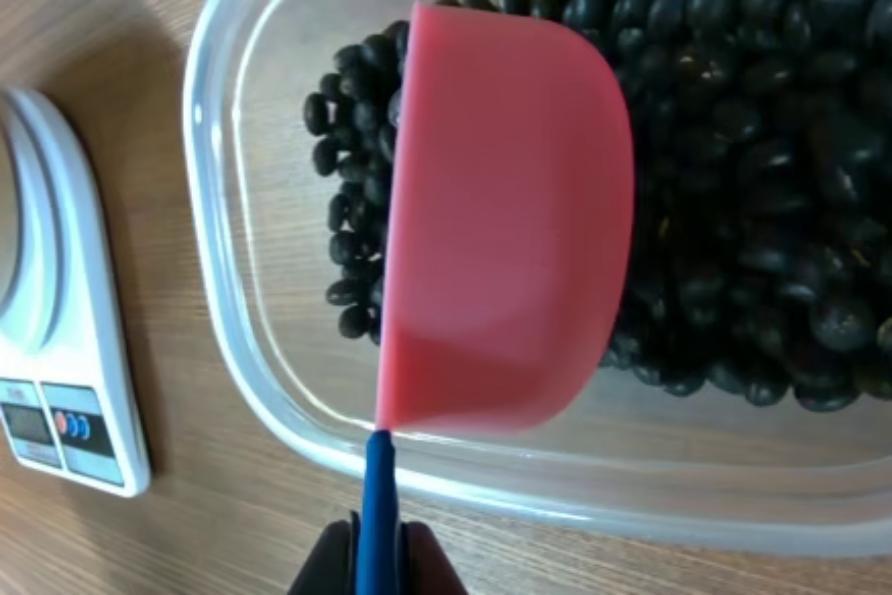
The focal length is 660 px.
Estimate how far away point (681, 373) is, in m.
0.132
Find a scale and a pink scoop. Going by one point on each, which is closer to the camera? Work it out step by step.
Scale: pixel (49, 343), depth: about 34.2 cm
Pink scoop: pixel (516, 178), depth: about 9.1 cm
Comparison: 9.1 < 34.2
Closer: pink scoop
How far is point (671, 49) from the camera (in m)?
0.123
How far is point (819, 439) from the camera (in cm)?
14.9
